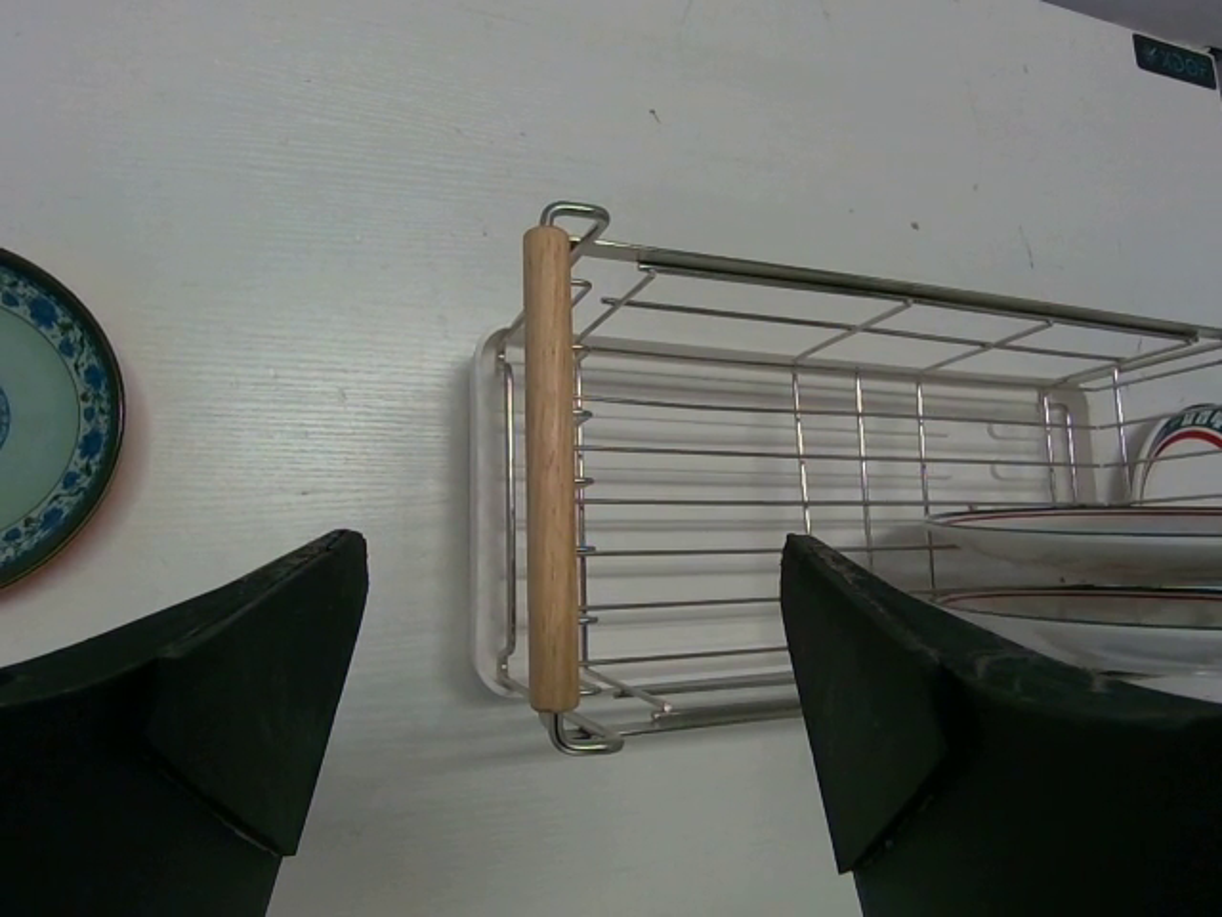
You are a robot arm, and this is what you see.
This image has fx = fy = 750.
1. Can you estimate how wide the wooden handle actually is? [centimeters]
1.4 centimeters
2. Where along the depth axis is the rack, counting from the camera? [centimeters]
43.3 centimeters
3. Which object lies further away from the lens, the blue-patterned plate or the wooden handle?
The blue-patterned plate
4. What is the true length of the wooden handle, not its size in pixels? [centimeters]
14.3 centimeters
